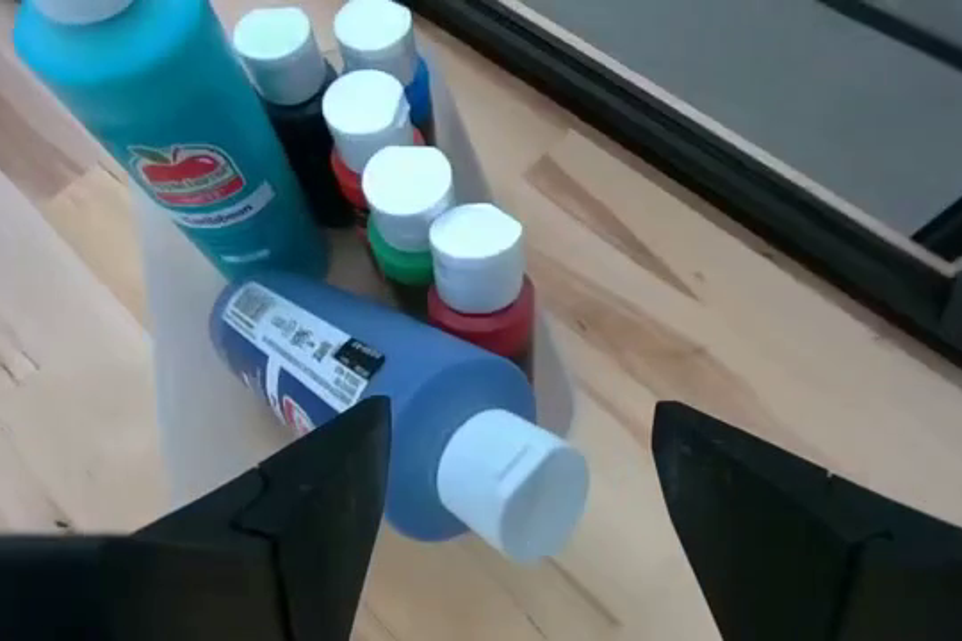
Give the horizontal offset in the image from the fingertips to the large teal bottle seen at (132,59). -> 96 millimetres left
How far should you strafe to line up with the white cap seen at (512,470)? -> 2 millimetres left
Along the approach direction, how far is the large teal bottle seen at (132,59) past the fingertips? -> 63 millimetres
